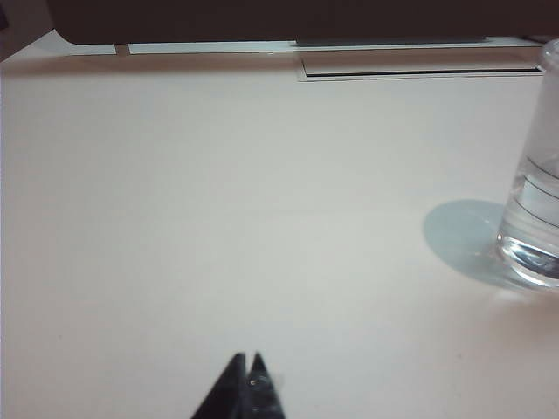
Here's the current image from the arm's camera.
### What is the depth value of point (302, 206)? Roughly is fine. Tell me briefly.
362 millimetres from the camera.

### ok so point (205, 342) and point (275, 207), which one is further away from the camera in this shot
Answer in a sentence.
Point (275, 207) is more distant.

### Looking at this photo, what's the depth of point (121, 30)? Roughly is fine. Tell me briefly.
704 millimetres, roughly.

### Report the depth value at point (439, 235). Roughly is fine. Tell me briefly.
Maybe 327 millimetres.

